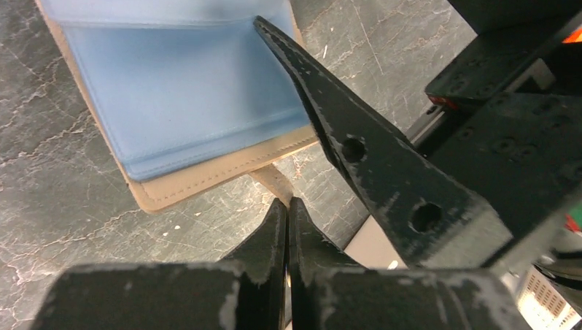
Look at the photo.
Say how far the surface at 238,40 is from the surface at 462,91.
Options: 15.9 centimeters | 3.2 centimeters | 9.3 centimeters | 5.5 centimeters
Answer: 9.3 centimeters
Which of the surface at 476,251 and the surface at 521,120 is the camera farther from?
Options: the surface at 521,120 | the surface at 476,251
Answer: the surface at 521,120
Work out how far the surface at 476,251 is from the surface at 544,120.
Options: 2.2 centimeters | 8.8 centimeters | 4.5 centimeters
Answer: 4.5 centimeters
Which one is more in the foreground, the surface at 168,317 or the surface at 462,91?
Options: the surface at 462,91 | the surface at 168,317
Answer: the surface at 168,317
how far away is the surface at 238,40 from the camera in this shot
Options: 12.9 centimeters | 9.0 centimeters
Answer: 12.9 centimeters
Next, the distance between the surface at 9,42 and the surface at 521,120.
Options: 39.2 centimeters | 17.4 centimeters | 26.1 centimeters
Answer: 17.4 centimeters
